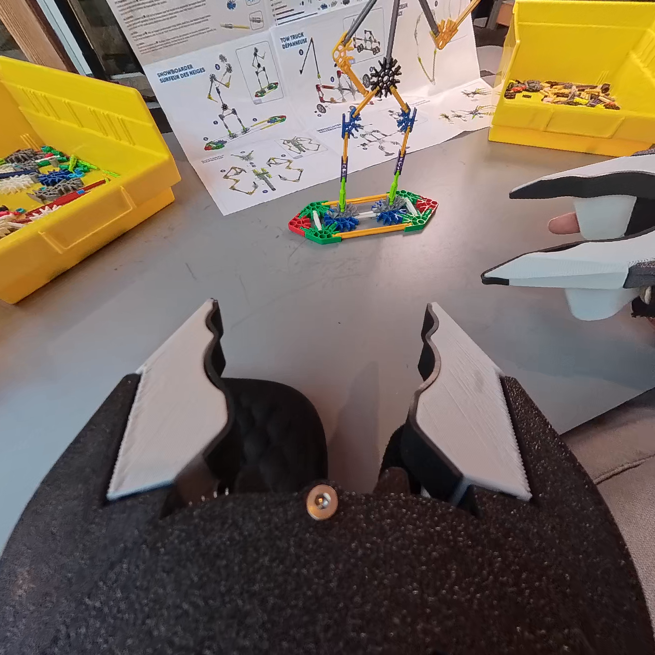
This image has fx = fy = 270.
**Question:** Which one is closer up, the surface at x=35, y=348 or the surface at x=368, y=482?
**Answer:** The surface at x=368, y=482

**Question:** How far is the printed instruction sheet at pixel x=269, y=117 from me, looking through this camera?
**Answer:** 43.5 cm

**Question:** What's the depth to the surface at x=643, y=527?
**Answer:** 12.7 cm

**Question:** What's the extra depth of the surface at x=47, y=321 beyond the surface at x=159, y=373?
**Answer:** 15.0 cm

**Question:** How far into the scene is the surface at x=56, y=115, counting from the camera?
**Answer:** 33.9 cm

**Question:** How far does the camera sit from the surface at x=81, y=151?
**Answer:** 36.4 cm

